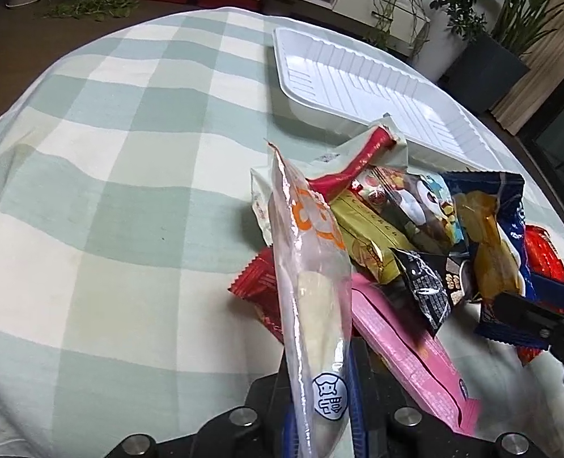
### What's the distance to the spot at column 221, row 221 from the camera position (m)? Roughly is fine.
Maybe 0.24m.

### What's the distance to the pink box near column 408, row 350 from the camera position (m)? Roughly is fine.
Maybe 0.20m.

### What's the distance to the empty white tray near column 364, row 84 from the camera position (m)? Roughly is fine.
Maybe 0.49m.

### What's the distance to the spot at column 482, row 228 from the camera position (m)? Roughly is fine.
Maybe 0.21m.

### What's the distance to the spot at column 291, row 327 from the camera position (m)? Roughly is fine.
Maybe 0.10m.

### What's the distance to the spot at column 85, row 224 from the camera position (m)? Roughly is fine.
Maybe 0.20m.

